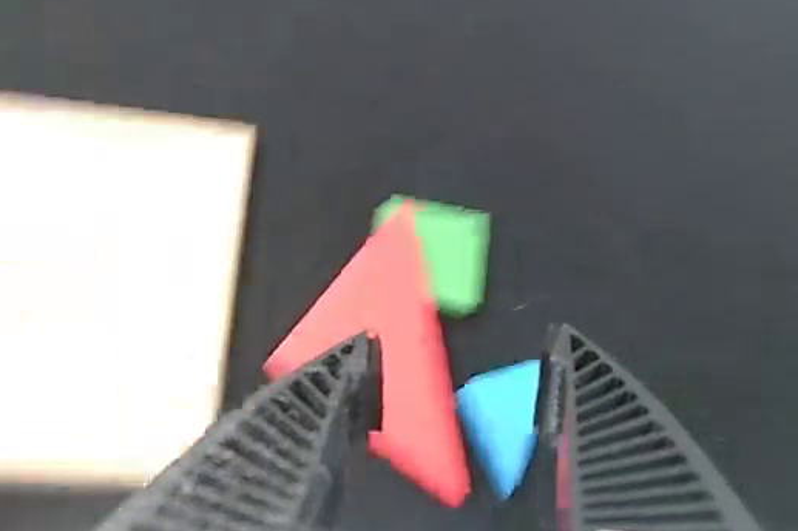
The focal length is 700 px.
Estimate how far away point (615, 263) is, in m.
0.246
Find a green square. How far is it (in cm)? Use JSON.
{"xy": [448, 252], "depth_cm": 21.8}
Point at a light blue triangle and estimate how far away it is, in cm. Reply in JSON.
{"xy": [499, 422], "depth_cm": 19.9}
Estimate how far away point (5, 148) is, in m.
0.224
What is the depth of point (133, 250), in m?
0.213
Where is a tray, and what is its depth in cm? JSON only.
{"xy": [85, 283], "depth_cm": 20.5}
